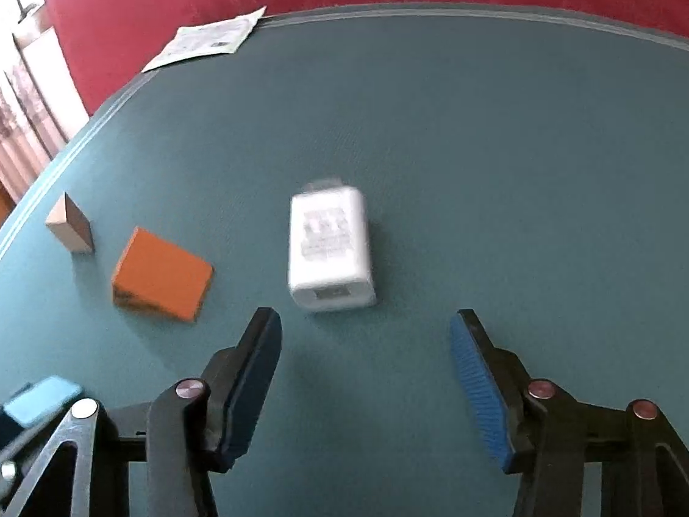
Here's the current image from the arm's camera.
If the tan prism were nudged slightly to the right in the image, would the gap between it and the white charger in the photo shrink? yes
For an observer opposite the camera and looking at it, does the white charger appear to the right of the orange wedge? no
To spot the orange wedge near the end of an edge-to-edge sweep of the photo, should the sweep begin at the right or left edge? right
